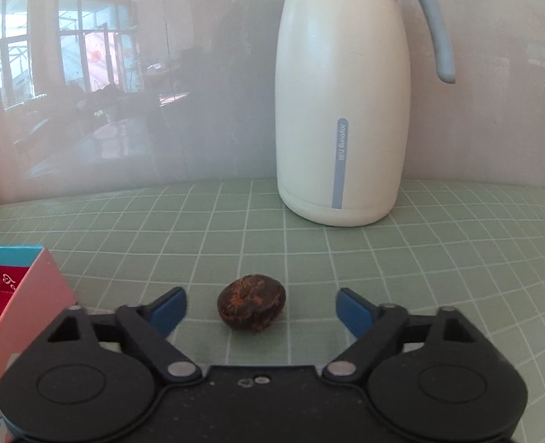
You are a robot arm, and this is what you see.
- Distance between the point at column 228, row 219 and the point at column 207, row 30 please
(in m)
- approx. 0.226m
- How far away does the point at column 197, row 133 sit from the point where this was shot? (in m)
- approx. 0.327m
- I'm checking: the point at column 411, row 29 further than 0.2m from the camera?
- yes
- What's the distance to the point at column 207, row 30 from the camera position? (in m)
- approx. 0.256m
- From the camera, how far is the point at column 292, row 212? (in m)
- approx. 0.269m
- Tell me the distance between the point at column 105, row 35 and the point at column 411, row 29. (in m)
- approx. 0.391m
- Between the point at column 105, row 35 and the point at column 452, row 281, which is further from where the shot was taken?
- the point at column 105, row 35
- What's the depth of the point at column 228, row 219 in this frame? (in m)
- approx. 0.263m
